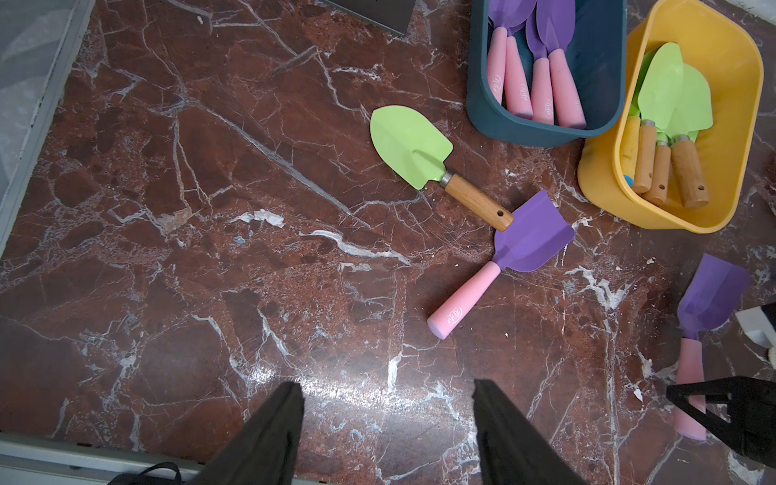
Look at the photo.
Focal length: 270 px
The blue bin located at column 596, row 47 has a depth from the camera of 32.1 centimeters.
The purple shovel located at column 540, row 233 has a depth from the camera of 32.6 centimeters.
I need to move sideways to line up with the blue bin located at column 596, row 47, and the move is 25.0 centimeters to the right.
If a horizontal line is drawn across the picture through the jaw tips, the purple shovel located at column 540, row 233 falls above it.
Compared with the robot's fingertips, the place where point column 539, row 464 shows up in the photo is lower.
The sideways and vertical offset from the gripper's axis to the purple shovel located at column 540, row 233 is 18.5 centimeters to the right and 5.1 centimeters down.
